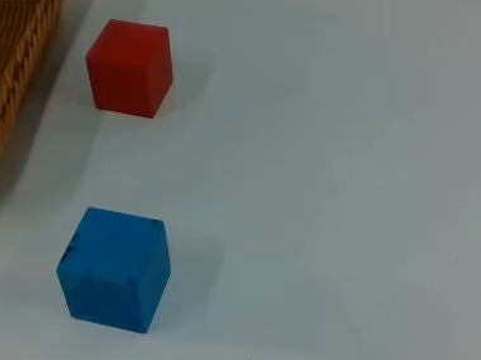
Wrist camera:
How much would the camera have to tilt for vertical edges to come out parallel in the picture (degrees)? 46 deg
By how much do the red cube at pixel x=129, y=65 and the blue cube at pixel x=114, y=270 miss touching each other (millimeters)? 136 mm
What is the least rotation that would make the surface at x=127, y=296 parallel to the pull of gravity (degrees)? 0 deg
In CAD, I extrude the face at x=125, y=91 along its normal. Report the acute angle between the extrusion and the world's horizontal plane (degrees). 1 deg
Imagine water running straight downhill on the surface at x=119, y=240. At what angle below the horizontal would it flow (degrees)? 2 deg
